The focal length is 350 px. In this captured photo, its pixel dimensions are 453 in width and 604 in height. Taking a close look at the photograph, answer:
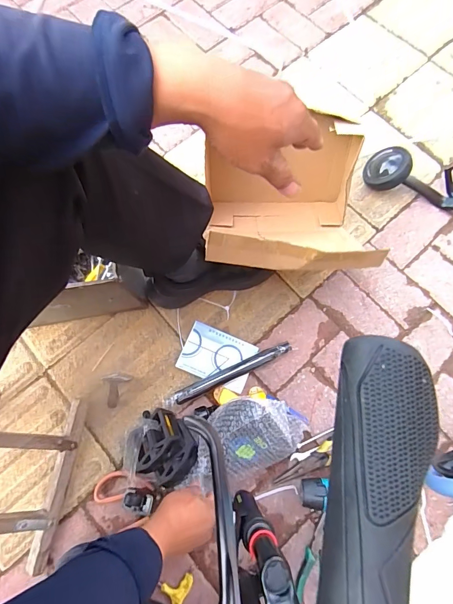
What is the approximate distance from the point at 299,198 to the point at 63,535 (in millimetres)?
840

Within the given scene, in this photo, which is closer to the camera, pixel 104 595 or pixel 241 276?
pixel 104 595

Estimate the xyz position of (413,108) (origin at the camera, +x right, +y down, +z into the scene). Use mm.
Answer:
(510, -529, 908)

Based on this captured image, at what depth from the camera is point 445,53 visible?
3.167 ft

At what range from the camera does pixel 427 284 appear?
77.2 cm

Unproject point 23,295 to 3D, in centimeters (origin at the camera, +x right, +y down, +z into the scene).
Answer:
(-24.8, -0.9, 44.5)

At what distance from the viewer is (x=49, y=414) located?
73.1 centimetres

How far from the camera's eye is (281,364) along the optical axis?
0.73 meters

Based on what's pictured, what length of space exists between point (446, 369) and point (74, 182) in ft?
2.50

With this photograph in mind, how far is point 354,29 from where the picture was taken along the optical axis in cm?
101.5

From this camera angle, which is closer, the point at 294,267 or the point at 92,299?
the point at 294,267

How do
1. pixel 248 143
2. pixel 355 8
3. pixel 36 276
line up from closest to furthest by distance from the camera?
1. pixel 248 143
2. pixel 36 276
3. pixel 355 8

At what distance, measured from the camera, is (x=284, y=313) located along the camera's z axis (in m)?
0.76

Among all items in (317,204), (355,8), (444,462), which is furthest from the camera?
(355,8)

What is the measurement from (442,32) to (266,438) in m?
1.25

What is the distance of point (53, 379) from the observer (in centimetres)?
75.0

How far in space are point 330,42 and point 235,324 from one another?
0.91m

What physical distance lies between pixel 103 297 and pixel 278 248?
324mm

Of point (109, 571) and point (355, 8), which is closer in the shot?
point (109, 571)

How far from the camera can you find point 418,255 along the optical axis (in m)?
0.79

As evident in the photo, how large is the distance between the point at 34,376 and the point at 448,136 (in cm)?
115.5

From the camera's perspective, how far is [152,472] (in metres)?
0.65

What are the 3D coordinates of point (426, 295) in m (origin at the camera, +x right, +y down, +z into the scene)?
(0.452, -0.015, 0.766)
